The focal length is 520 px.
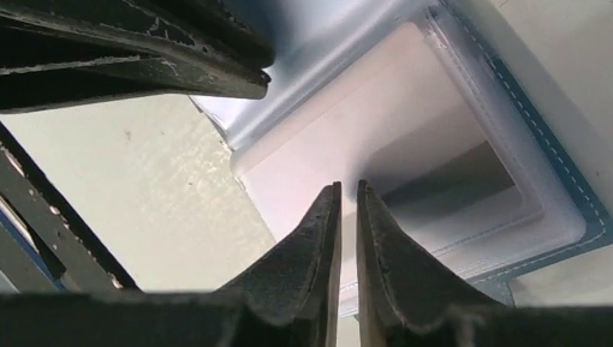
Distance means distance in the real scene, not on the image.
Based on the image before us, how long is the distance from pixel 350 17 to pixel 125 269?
21.5cm

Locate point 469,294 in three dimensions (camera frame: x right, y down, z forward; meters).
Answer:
(0.024, 0.018, 0.075)

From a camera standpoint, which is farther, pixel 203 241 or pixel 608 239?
pixel 203 241

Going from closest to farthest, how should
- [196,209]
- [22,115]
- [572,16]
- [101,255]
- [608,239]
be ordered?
[572,16], [608,239], [196,209], [22,115], [101,255]

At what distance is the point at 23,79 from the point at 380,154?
0.325 ft

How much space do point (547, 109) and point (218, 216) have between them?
145mm

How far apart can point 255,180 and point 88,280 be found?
0.195 meters

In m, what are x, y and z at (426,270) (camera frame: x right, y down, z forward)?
(0.020, 0.016, 0.085)

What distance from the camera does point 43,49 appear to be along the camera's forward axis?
129 mm

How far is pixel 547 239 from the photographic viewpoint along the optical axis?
0.126 m

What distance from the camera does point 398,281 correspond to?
3.14 inches

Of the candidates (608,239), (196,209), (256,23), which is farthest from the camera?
(196,209)

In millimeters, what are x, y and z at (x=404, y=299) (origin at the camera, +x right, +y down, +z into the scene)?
(14, 17, 72)

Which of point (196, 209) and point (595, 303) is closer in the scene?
point (595, 303)

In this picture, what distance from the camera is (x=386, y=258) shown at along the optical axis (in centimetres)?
9.1

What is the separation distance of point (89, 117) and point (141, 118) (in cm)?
3.6

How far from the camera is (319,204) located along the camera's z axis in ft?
0.405

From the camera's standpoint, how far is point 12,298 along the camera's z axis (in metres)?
0.036

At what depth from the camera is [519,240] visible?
130 millimetres

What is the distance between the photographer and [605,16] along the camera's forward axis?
110 millimetres

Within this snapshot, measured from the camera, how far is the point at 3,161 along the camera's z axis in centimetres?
31.0

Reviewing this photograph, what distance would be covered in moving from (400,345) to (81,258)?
0.309 metres
